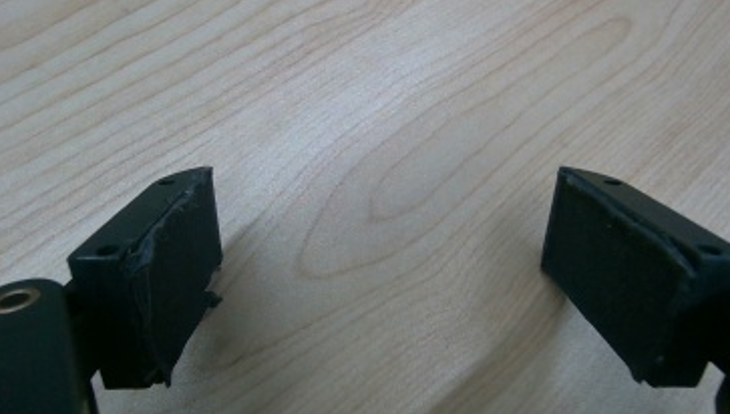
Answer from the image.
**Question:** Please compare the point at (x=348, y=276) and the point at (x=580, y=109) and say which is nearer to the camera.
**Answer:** point at (x=348, y=276)

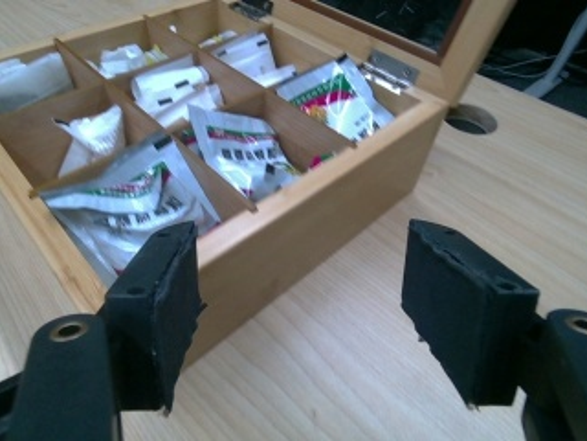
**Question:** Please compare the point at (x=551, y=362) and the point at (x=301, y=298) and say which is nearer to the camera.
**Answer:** point at (x=551, y=362)

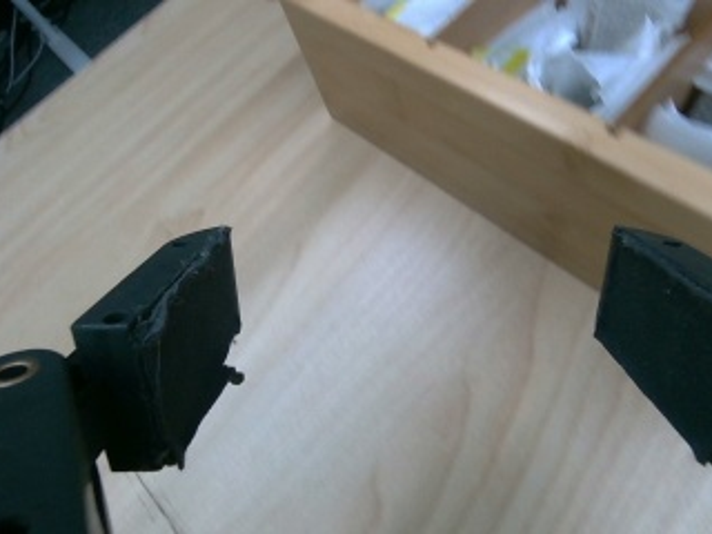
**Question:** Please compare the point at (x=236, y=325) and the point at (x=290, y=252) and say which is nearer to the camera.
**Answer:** point at (x=236, y=325)

